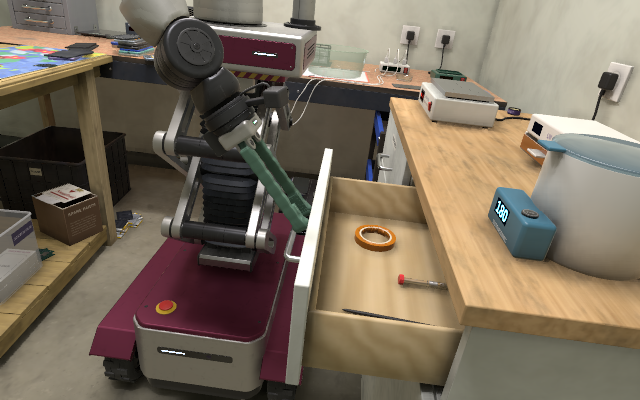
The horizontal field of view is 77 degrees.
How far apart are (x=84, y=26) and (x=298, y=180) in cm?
127.7

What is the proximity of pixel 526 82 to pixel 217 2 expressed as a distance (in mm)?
1177

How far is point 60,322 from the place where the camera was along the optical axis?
1.25 metres

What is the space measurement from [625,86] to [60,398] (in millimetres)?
1587

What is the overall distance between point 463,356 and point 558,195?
7.84 inches

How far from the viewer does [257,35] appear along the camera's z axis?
2.548 ft

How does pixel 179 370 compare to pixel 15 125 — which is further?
pixel 15 125

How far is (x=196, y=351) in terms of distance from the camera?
951 mm

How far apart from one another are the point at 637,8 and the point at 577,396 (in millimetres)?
959

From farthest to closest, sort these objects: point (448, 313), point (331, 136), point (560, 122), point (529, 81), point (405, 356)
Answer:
point (331, 136)
point (529, 81)
point (560, 122)
point (448, 313)
point (405, 356)

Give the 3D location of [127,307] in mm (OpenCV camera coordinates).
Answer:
(-510, 285, 1064)

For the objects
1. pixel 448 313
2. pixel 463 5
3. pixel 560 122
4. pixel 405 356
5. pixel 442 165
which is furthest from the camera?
pixel 463 5

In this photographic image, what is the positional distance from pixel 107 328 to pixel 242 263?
14.32 inches

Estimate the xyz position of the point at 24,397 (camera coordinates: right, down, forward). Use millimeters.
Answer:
(-750, 501, 1020)

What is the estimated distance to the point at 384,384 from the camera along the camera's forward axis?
73.0 cm

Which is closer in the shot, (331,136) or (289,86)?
(289,86)

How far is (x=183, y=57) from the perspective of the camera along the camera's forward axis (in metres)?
0.47

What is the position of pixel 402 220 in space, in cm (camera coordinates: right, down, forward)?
(17.0, 4.2, 82.7)

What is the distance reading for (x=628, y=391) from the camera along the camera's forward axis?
42.0 cm

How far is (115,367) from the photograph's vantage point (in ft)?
3.32

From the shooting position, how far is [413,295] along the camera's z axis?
0.61m

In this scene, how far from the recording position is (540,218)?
43.7 cm

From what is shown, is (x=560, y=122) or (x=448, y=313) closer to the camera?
(x=448, y=313)
